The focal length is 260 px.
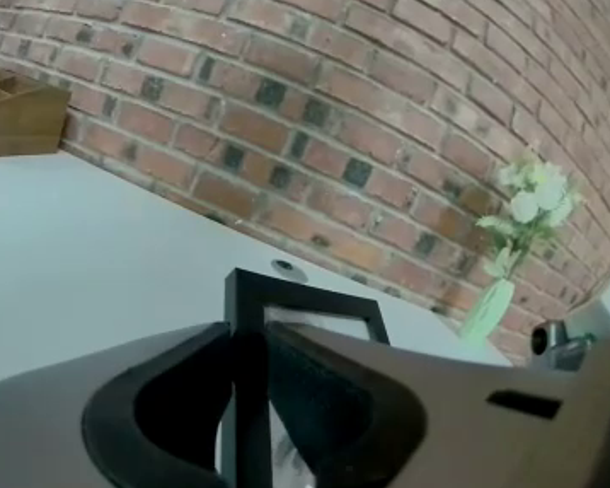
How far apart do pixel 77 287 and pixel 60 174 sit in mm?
247

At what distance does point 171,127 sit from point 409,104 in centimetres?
39.4

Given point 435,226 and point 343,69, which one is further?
point 435,226

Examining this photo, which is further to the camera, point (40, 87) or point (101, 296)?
point (40, 87)

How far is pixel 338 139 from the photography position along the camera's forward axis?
389mm

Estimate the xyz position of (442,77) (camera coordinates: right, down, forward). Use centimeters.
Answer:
(24.6, -26.7, 37.1)

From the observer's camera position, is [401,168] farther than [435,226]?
No

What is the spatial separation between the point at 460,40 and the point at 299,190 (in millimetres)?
398

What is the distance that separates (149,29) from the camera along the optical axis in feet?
0.927

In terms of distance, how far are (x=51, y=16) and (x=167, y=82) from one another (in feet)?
1.093

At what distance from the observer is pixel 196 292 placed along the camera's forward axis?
22.5cm

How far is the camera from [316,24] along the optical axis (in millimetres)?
320

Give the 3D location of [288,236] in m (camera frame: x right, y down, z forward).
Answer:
(-0.027, -0.013, 0.433)

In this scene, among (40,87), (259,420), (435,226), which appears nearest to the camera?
(259,420)

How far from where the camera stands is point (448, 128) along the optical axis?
40.3 cm

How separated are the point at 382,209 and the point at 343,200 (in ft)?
0.231

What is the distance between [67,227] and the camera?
184 millimetres

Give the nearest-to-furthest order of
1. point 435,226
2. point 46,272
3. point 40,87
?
point 46,272 → point 40,87 → point 435,226

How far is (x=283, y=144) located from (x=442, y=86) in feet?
0.956

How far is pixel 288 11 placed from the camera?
30.7cm

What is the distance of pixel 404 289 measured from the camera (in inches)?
19.51

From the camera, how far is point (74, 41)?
258 millimetres

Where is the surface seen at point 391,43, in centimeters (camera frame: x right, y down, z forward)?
(15.5, -31.3, 34.3)
